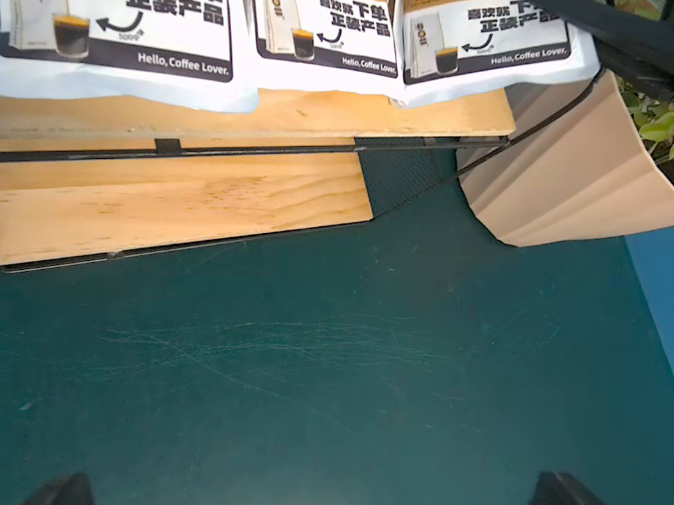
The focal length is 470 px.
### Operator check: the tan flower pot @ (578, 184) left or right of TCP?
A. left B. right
B

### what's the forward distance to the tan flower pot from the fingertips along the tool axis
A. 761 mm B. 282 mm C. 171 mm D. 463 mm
B

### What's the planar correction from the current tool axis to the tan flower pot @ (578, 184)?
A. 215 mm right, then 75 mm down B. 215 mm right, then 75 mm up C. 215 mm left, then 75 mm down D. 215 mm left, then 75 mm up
A

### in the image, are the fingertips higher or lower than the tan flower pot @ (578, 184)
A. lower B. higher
A

